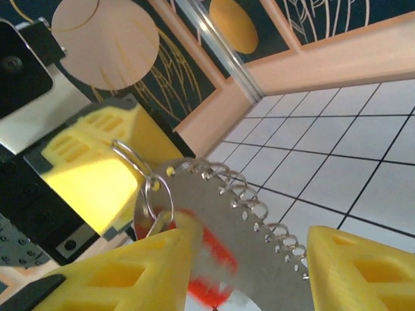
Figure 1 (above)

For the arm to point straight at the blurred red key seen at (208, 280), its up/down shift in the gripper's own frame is 3.3 centimetres down.
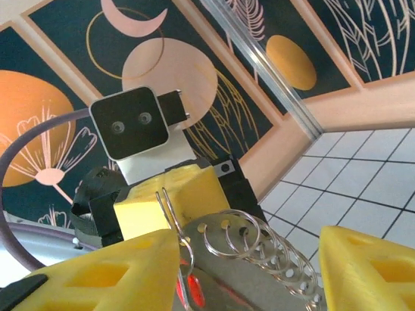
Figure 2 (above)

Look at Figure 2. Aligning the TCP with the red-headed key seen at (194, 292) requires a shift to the left.
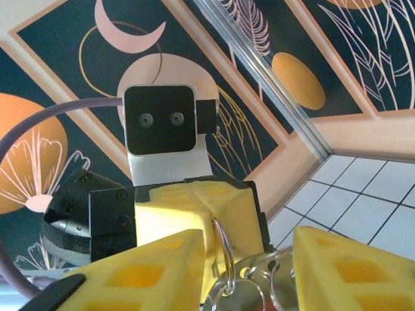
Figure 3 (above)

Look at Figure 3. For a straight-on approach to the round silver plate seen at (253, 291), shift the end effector 0.2 centimetres right and 2.7 centimetres down.
